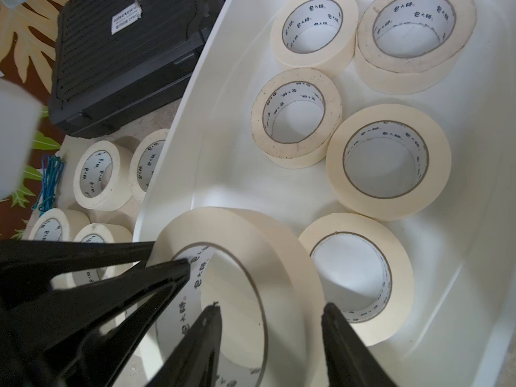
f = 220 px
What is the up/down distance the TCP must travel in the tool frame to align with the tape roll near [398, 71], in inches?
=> Shift 3.6 inches up to line up.
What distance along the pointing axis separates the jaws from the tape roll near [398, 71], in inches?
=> Close to 8.2 inches.
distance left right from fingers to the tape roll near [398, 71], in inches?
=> That's 5.5 inches right.
